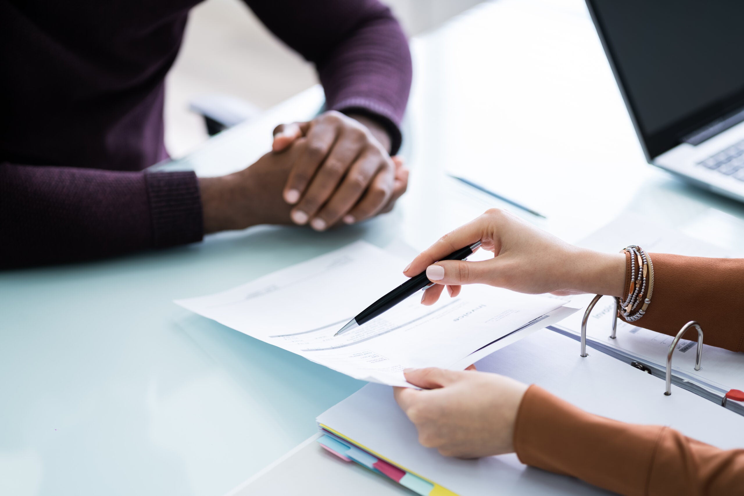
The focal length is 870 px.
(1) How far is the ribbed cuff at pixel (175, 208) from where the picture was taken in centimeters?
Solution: 80.2 cm
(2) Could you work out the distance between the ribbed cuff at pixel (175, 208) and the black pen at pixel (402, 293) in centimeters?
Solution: 27.2 cm
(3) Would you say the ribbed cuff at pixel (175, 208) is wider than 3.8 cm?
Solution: yes
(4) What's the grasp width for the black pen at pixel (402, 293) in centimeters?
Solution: 0.9 cm
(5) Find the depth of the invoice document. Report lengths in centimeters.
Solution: 64.4 cm
